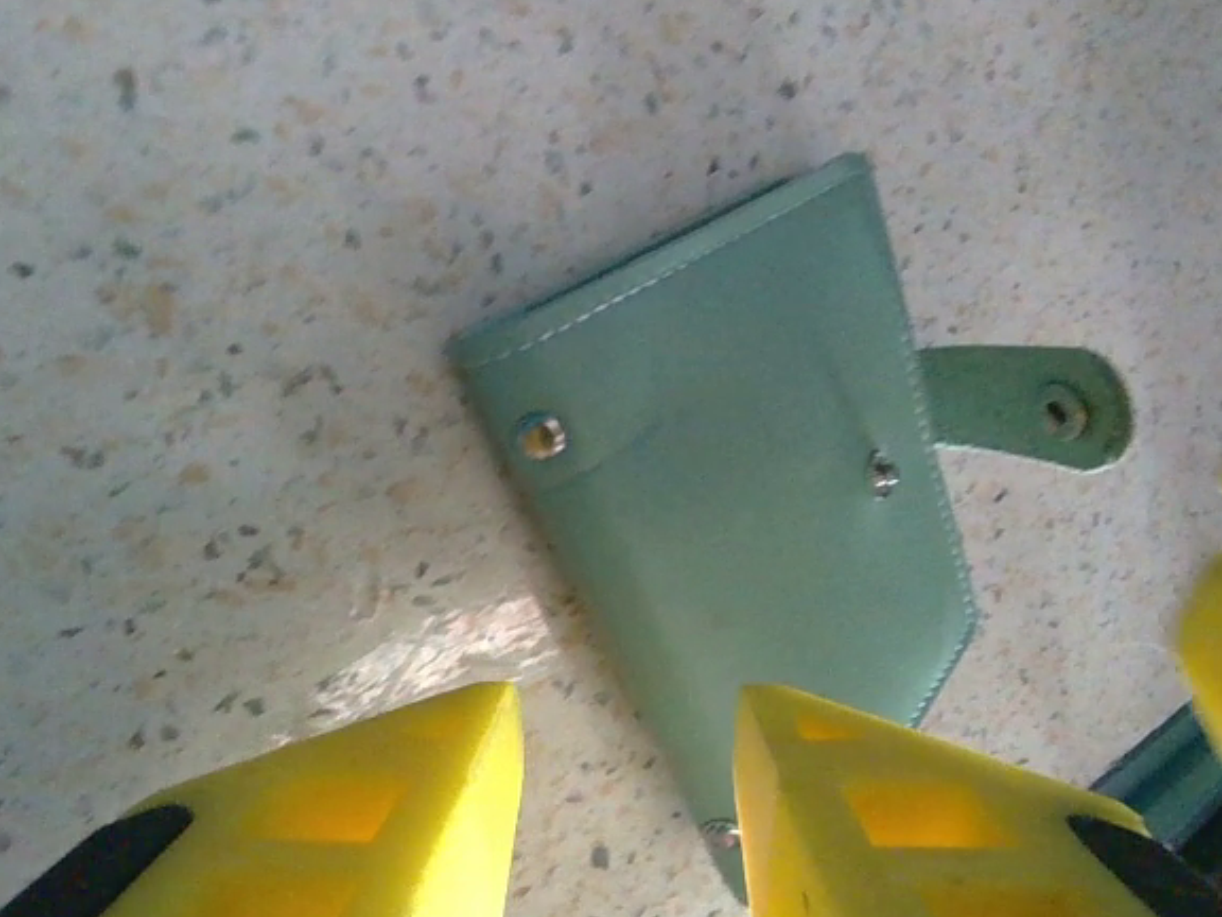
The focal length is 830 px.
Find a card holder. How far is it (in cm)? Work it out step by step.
Pixel: (743, 463)
Edge pixels: (594, 619), (1089, 353)
Size in the image = √((1089 − 594)² + (619 − 353)²) = 562 px
True size ≈ 9.1 cm
Depth = focal length × true size ÷ size in the image = 830 × 9.1 ÷ 562 = 13.4 cm
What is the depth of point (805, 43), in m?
0.149
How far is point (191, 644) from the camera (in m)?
0.101
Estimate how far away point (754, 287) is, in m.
0.130
